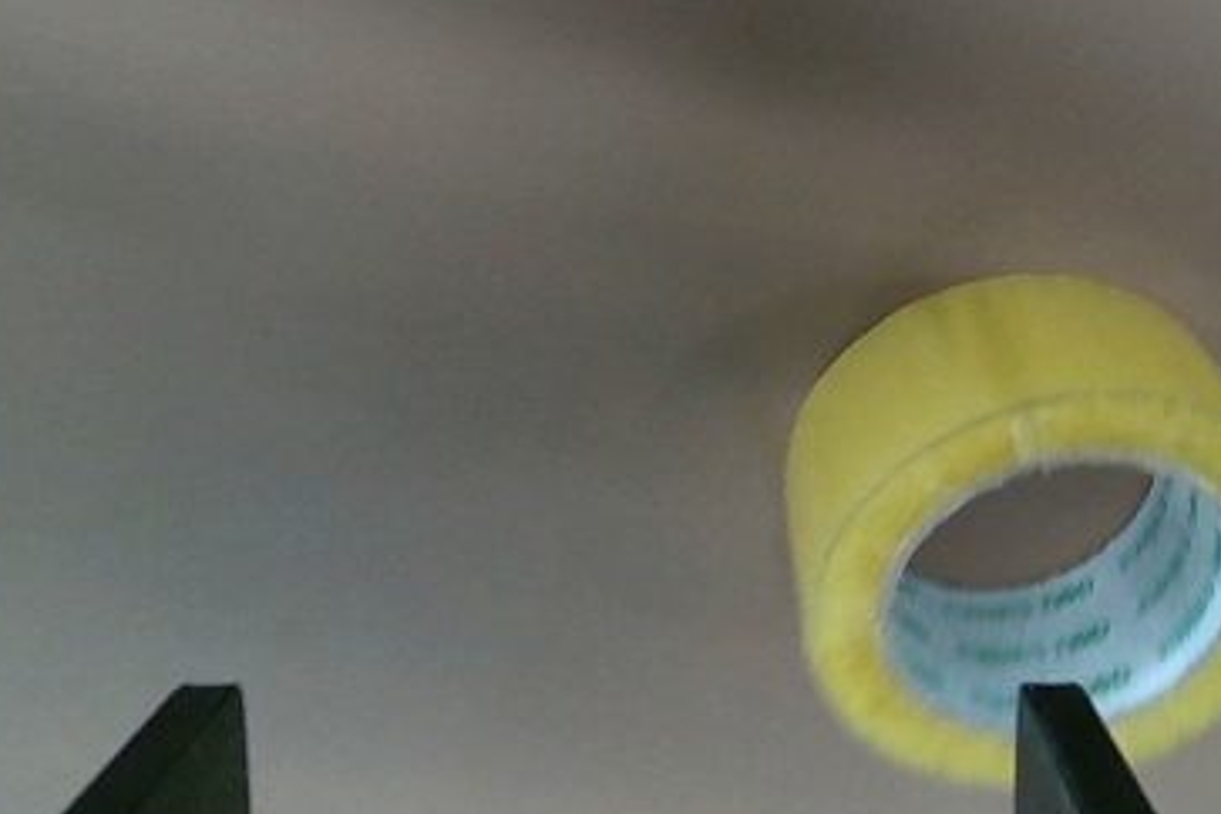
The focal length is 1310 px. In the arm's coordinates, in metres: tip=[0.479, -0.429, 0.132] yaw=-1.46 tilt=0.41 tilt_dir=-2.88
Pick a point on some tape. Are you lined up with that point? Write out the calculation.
Tape: pixel (993, 381)
Spot straight below the gripper: (626, 209)
Error right in the image ≈ 0.072 m
Error up in the image ≈ -0.020 m
Image right, in the arm's axes = (cos(yaw), sin(yaw)) = (cos(-1.46), sin(-1.46)) = (0.111, -0.994)
Image up, in the arm's axes = (-sin(yaw), cos(yaw)) = (0.994, 0.111)
Move = error right * image right + error up * image up = 0.072 * (0.111, -0.994) + (-0.020) * (0.994, 0.111) = (-0.012, -0.074) m
Goal = tip + move = (0.479, -0.429) + (-0.012, -0.074) = (0.467, -0.503) m
Length of the move = sqrt((-0.012)^2 + (-0.074)^2) = 0.075 m
Lined up (within 0.02 m)? 0.075 >= 0.02, so no
